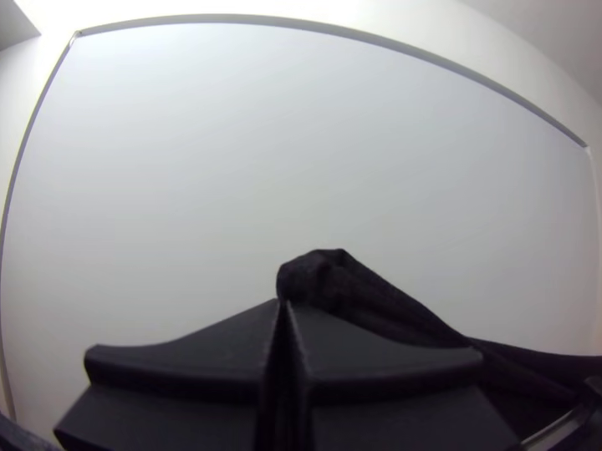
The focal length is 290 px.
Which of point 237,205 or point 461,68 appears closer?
point 237,205

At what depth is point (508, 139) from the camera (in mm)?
601

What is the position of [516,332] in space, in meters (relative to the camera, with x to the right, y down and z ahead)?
(0.537, 0.258, 0.528)

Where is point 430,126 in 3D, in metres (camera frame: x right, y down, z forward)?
(0.289, -0.219, 0.569)

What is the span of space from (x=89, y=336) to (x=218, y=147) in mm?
459

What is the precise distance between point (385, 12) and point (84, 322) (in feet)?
3.428

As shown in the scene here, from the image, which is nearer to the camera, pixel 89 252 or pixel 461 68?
pixel 89 252

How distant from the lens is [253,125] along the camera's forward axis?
1.701ft

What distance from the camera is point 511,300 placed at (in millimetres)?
537

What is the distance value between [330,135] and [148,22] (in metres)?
0.579

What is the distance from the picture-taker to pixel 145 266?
0.461 metres

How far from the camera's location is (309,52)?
562 mm

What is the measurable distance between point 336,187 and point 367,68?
0.995 ft

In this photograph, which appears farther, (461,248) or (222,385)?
(461,248)

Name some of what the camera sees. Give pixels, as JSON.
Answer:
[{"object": "shirt", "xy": [401, 312]}]

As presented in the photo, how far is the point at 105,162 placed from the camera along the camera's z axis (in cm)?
47.6

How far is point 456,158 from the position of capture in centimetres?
56.5

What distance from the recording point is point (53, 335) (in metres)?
0.419
